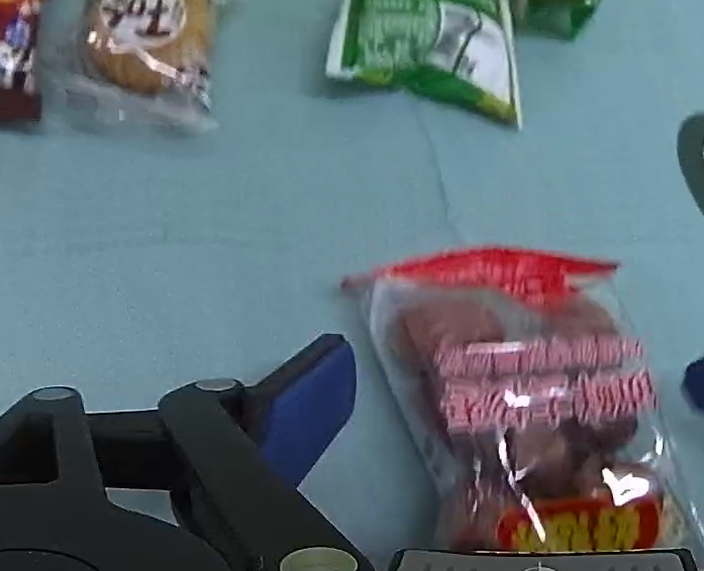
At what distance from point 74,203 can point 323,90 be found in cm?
9.2

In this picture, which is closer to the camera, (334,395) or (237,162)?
(334,395)

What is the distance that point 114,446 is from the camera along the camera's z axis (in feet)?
0.310

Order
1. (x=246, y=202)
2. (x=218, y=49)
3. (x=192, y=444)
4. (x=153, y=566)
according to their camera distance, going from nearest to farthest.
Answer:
(x=153, y=566), (x=192, y=444), (x=246, y=202), (x=218, y=49)

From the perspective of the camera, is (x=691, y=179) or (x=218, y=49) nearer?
(x=218, y=49)

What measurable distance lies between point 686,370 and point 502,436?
0.343ft

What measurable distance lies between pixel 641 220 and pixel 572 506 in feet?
0.472

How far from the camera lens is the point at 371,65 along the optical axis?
0.229m

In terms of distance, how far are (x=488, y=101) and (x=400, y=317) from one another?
11.2 cm

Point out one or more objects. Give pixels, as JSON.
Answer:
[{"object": "glossy clear plastic date bag", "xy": [534, 408]}]

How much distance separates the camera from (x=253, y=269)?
0.664 feet

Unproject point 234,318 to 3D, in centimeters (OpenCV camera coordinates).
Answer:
(-3.1, 0.9, 19.4)

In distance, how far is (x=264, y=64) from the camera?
24.1 centimetres

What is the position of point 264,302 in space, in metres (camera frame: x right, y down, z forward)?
(-0.023, 0.005, 0.198)

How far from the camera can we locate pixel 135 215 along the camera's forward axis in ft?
0.656

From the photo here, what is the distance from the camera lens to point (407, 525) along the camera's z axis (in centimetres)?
17.6

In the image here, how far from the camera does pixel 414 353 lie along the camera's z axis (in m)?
0.165

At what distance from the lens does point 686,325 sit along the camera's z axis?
233 mm
